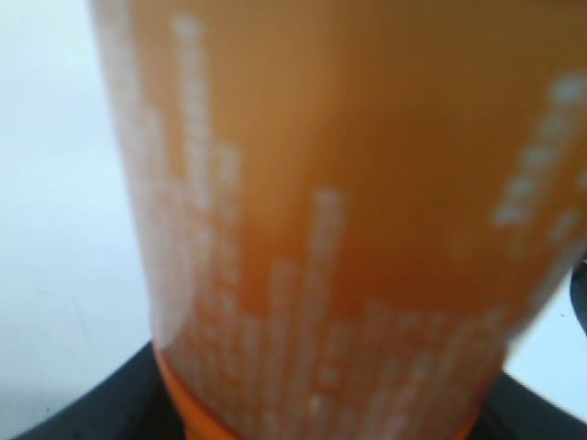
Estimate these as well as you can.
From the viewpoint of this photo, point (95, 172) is 23 cm away.
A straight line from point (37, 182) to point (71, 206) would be 2 cm long.
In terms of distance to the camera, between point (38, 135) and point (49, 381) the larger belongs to point (38, 135).
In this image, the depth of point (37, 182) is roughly 22 cm.
